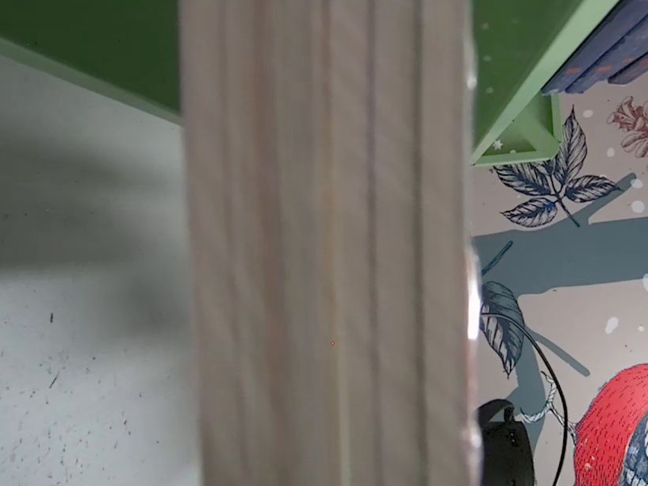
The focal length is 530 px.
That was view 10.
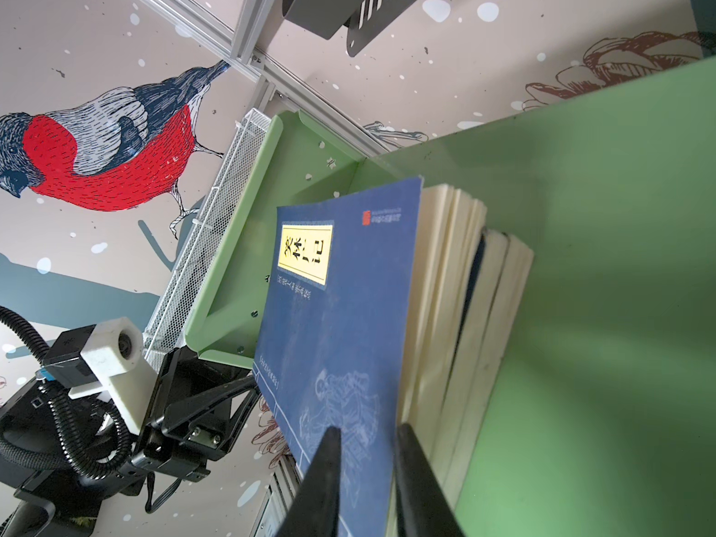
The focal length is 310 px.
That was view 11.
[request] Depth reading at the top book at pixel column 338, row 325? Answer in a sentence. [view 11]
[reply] Relative to the camera, the top book at pixel column 338, row 325 sits at a depth of 5.5in.
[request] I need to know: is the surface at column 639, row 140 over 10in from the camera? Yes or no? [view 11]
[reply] No.
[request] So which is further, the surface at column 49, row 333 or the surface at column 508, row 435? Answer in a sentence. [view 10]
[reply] Between the surface at column 49, row 333 and the surface at column 508, row 435, the greater distance from the camera belongs to the surface at column 508, row 435.
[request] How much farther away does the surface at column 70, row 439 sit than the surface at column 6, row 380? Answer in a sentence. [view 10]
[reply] Seen from the camera, the surface at column 70, row 439 lies further off than the surface at column 6, row 380 by about 1.9in.
